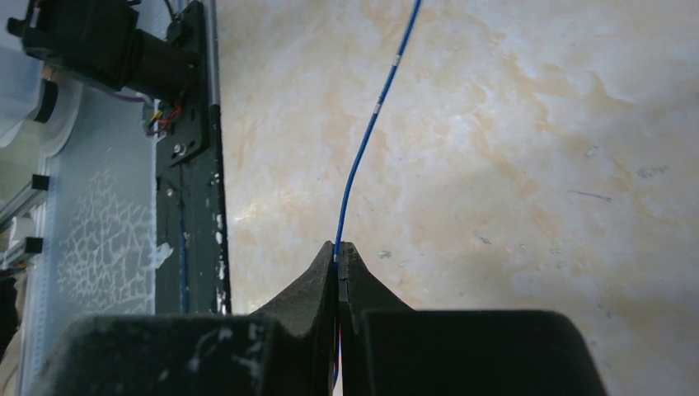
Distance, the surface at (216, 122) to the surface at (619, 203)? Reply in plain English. Roughly 354 mm.
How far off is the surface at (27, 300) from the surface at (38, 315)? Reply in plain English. That's roughly 77 mm.
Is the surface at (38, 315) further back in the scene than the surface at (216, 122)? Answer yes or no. Yes
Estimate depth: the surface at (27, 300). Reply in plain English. 643 mm, roughly.
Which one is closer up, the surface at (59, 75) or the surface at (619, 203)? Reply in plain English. Pretty sure it's the surface at (619, 203).
